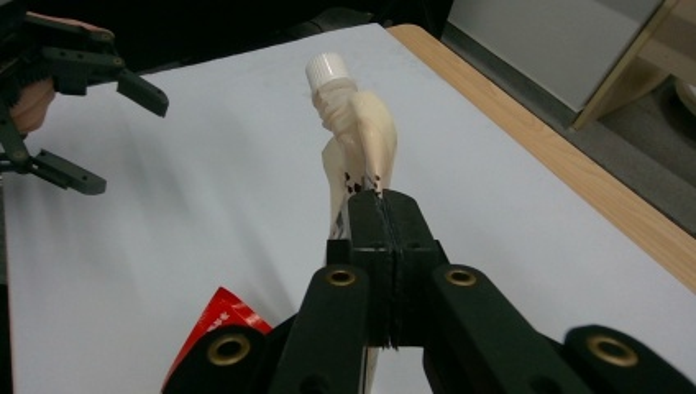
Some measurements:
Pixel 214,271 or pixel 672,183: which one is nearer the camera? Pixel 214,271.
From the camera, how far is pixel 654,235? Roughly 37 cm.
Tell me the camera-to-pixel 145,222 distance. Roughly 32 cm.
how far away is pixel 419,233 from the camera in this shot Roughly 9 cm.
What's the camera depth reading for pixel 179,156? Roughly 37 cm.
